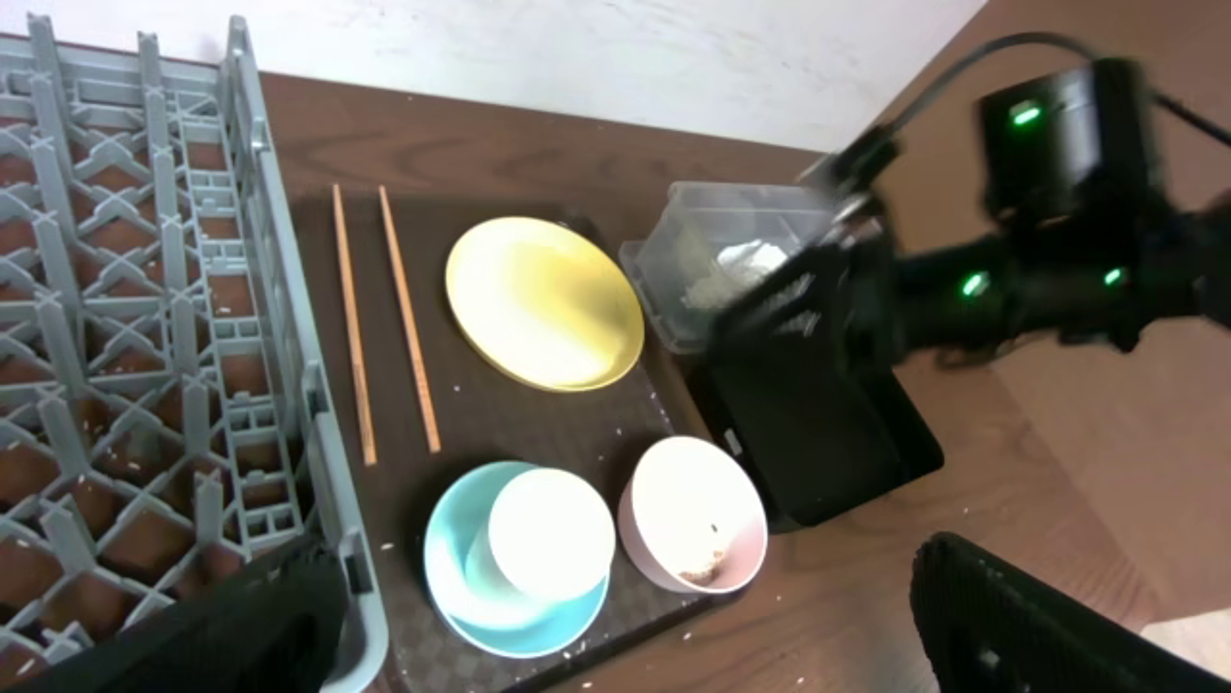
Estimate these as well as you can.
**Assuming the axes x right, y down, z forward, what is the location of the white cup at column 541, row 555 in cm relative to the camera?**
(-4.3, 11.5, 34.4)

